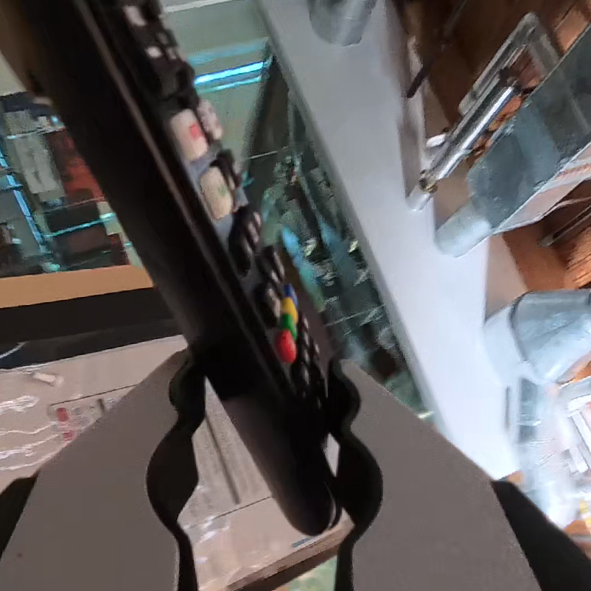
- depth offset the surface at [526, 444] relative to the surface at [82, 332]: 229.1 cm.
- depth of the surface at [128, 454]: 9.4 cm.
- depth to the surface at [458, 125]: 282.4 cm.
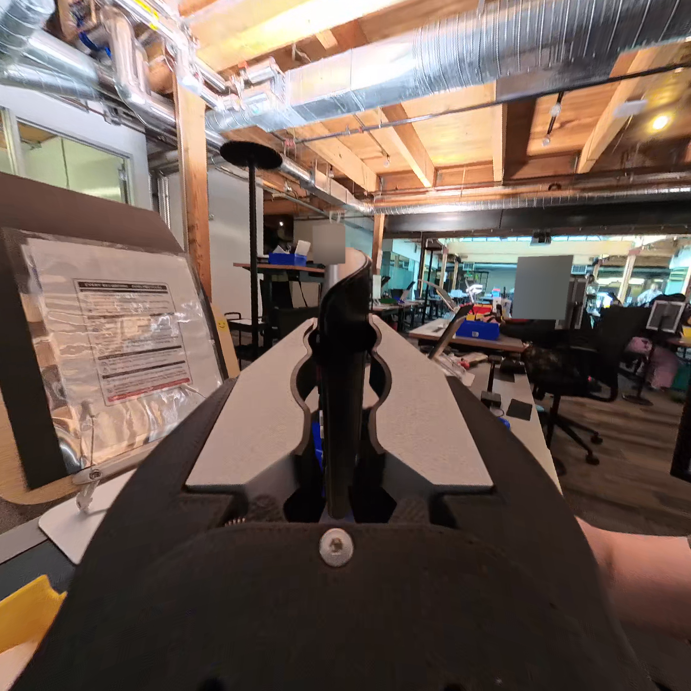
- depth offset the surface at [233, 68] relative to the surface at [321, 328]: 265.3 cm.
- depth of the surface at [382, 45]: 212.2 cm.
- depth to the surface at [496, 85]: 214.1 cm.
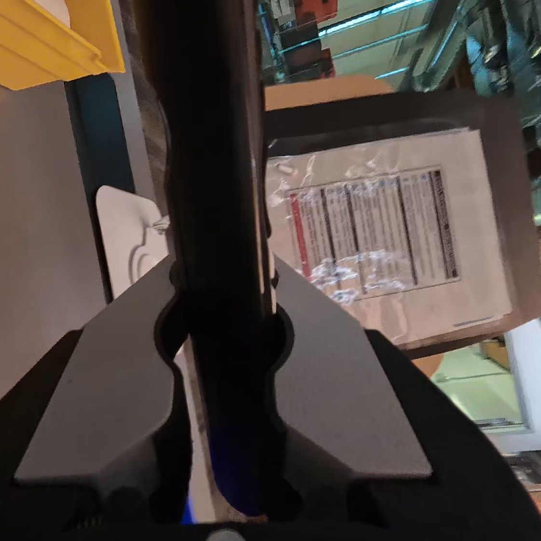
- depth of the surface at [278, 141]: 41.4 cm.
- depth to the surface at [172, 8]: 6.5 cm.
